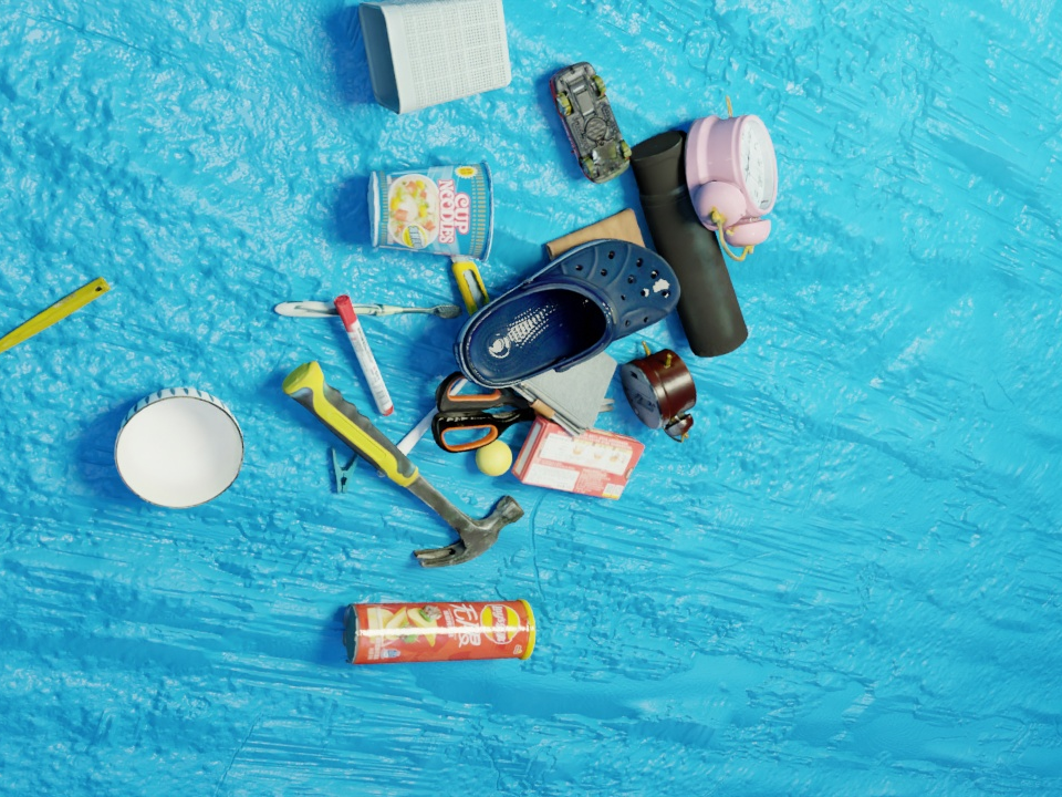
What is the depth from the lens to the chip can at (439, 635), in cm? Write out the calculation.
Edges: (344, 634), (536, 629)
Actual size across the line of sight ≈ 22.3 cm
Apparent size = √((536 - 344)² + (634 - 629)²) = 192 px
Focal length ≈ 1020 px
Depth = focal length · actual size / apparent size = 1020 · 22.3 / 192 = 118.5 cm
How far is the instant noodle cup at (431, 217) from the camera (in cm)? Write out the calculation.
Edges: (369, 210), (494, 210)
Actual size across the line of sight ≈ 11.9 cm
Apparent size = 494 - 369 = 125 px
Depth = focal length · actual size / apparent size = 1020 · 11.9 / 125 = 97.1 cm
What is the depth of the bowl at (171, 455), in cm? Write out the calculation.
Edges: (114, 447), (244, 447)
Actual size across the line of sight ≈ 12.5 cm
Apparent size = 244 - 114 = 130 px
Depth = focal length · actual size / apparent size = 1020 · 12.5 / 130 = 98.1 cm
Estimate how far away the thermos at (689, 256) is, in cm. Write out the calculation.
Edges: (652, 136), (721, 354)
Actual size across the line of sight ≈ 24.6 cm
Apparent size = √((721 - 652)² + (354 - 136)²) = 229 px
Depth = focal length · actual size / apparent size = 1020 · 24.6 / 229 = 109.6 cm
